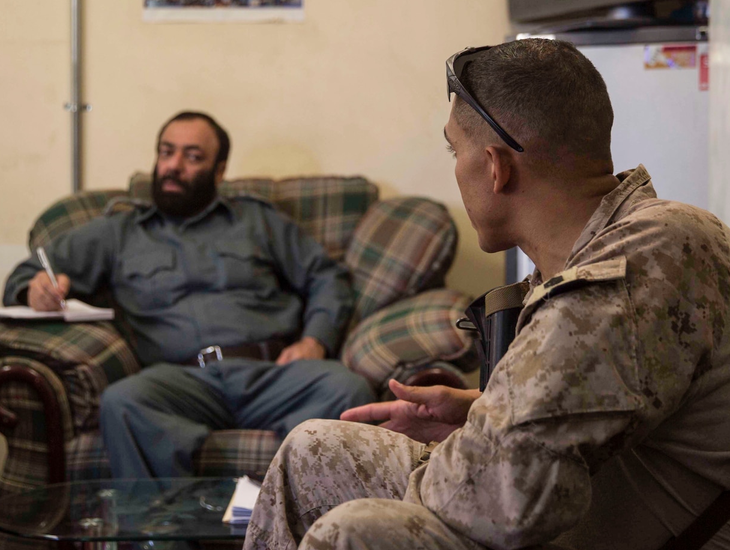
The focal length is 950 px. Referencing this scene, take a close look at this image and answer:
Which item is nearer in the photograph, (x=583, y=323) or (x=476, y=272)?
(x=583, y=323)

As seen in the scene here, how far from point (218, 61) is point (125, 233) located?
76 cm

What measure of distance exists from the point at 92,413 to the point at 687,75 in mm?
2040

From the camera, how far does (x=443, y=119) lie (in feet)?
11.0

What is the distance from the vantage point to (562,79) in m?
1.07

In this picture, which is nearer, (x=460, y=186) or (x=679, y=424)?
(x=679, y=424)

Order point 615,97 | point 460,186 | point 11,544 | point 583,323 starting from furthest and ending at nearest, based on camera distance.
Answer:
point 615,97, point 11,544, point 460,186, point 583,323

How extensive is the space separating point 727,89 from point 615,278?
166cm

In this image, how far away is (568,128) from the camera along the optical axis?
3.53 feet

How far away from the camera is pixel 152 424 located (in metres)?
2.37

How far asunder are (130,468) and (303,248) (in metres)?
0.96

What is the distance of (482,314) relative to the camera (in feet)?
4.32

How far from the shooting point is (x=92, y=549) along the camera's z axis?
1.76 meters

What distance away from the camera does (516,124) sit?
1.08 metres

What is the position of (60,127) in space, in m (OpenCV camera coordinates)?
(-1.06, -0.51, 3.31)

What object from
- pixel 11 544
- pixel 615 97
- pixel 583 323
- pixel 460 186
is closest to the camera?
pixel 583 323

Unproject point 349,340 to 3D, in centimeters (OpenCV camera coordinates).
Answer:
(-5, 20, 285)

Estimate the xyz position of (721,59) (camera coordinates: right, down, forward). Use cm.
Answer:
(92, -55, 244)

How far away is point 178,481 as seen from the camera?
2.13 meters

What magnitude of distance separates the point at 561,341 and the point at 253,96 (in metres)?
2.64

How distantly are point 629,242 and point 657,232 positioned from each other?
3 centimetres

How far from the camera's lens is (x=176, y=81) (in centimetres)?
334
